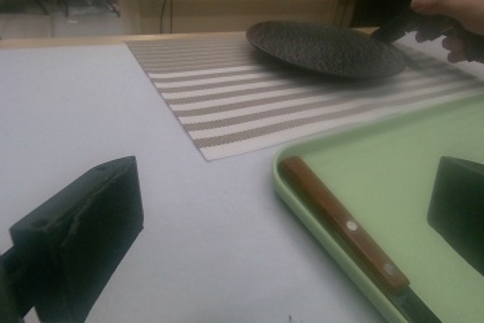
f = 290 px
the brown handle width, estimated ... 1.3 centimetres
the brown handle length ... 9.4 centimetres
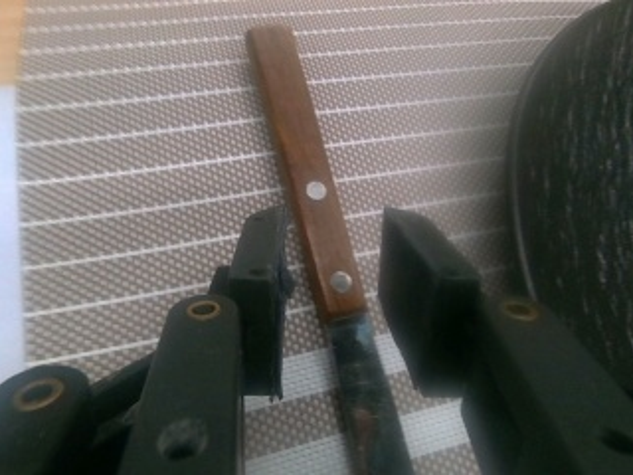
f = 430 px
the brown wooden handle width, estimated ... 1.5 centimetres
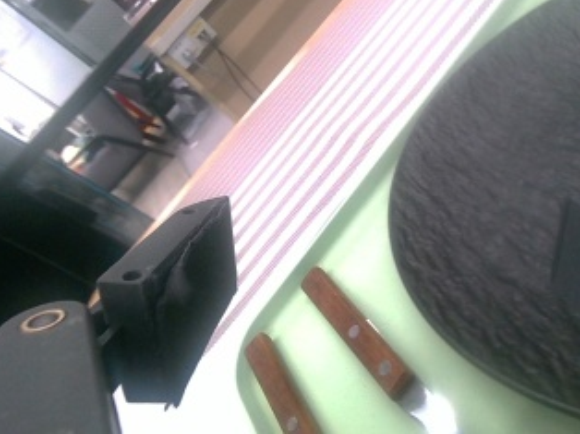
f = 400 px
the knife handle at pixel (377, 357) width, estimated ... 1.4 centimetres
